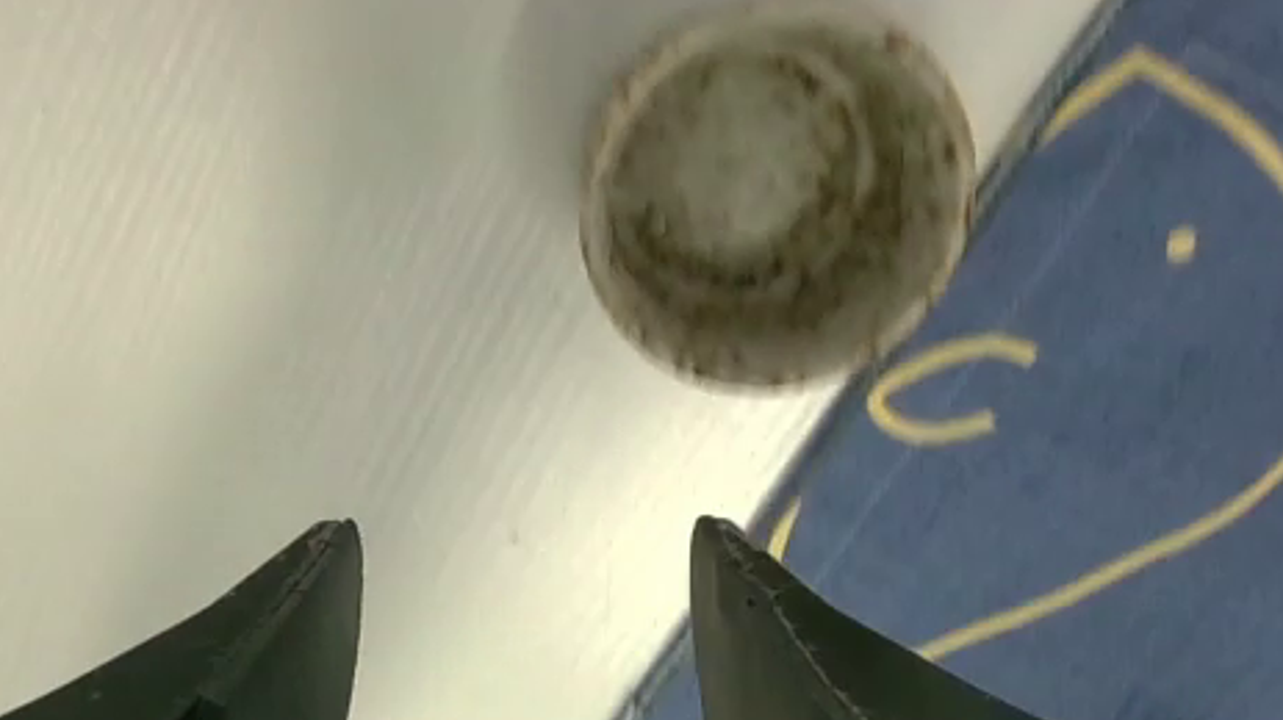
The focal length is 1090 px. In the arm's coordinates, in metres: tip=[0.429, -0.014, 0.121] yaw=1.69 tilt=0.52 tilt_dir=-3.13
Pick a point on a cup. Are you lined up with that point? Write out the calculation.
Cup: pixel (780, 195)
Spot straight below the gripper: (499, 340)
Offset right in the image ~ 0.058 m
Offset up in the image ~ 0.033 m
Image right, in the arm's axes = (cos(yaw), sin(yaw)) = (cos(1.69), sin(1.69)) = (-0.119, 0.993)
Image up, in the arm's axes = (-sin(yaw), cos(yaw)) = (-0.993, -0.119)
Move = offset right * image right + offset up * image up = 0.058 * (-0.119, 0.993) + 0.033 * (-0.993, -0.119) = (-0.040, 0.054) m
New position = tip + move = (0.429, -0.014) + (-0.040, 0.054) = (0.389, 0.040) m
Distance to move = sqrt((-0.040)**2 + 0.054**2) = 0.067 m
Lined up (within 0.02 m)? 0.067 >= 0.02, so no
